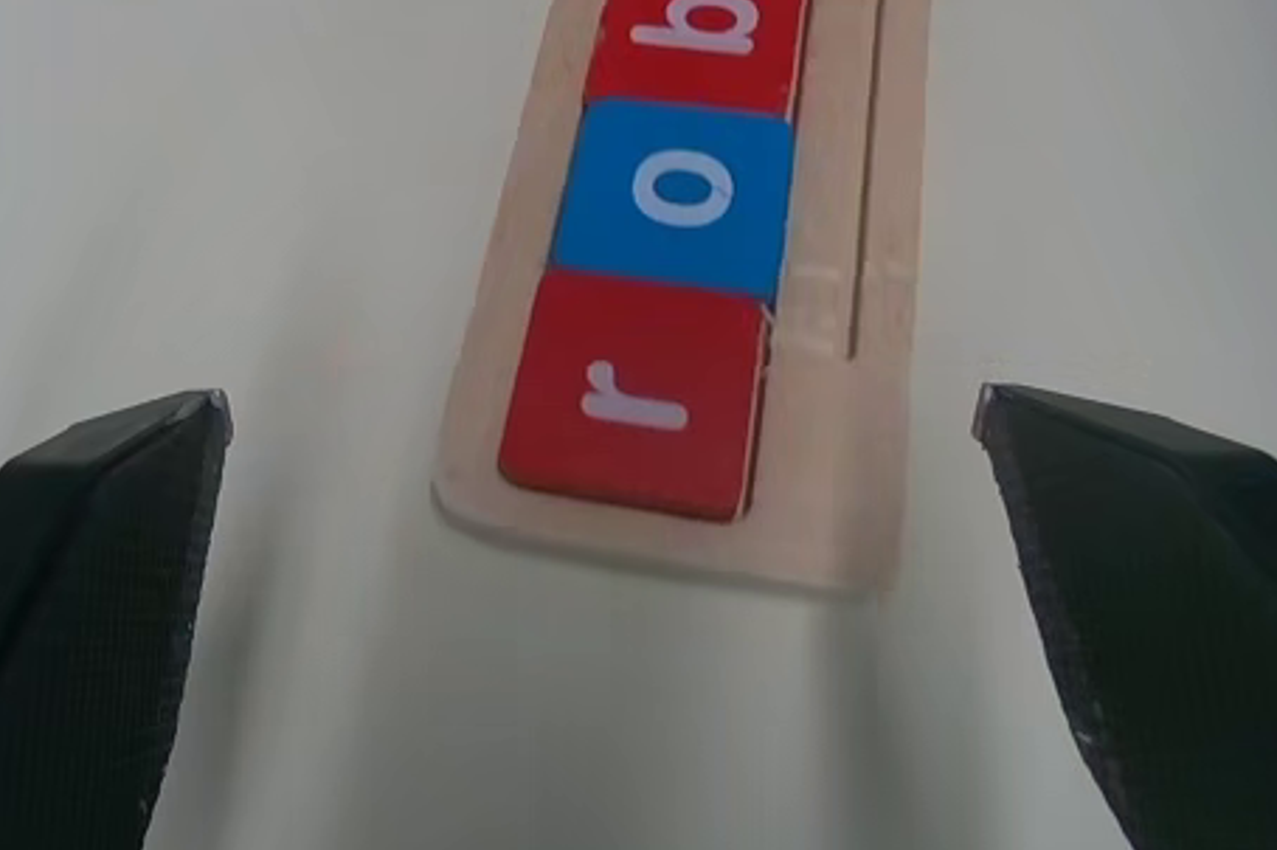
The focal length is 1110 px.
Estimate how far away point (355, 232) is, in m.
0.157
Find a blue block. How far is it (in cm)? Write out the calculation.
Position in the image: (676, 195)
Endpoints: (568, 176), (784, 211)
Apparent size = √((784 - 568)² + (211 - 176)²) = 219 px
True size ≈ 2.8 cm
Distance = focal length × true size / apparent size = 1110 × 2.8 / 219 = 14.2 cm
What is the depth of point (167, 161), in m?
0.167
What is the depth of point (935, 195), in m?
0.149
